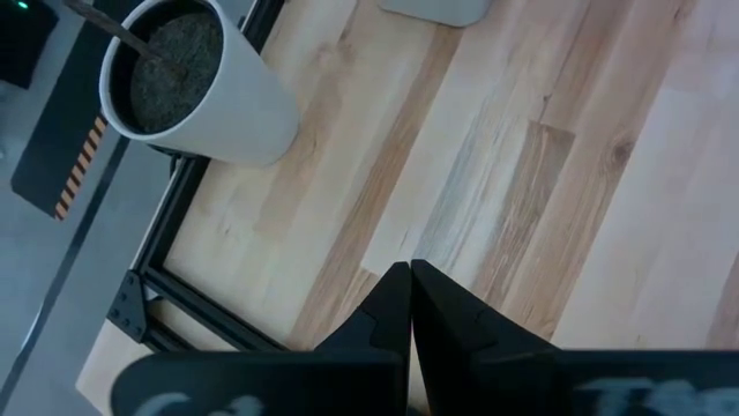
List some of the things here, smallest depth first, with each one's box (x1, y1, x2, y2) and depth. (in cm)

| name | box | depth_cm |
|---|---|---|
| white plant pot | [99, 0, 299, 166] | 32.4 |
| black metal frame | [107, 0, 286, 352] | 41.5 |

